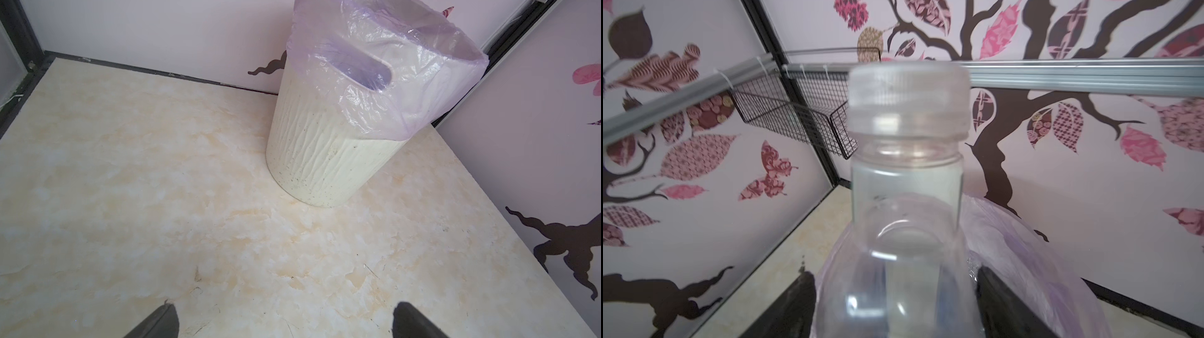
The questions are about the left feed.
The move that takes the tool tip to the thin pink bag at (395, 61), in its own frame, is 117 millimeters to the right, 89 millimeters up and 200 millimeters forward.
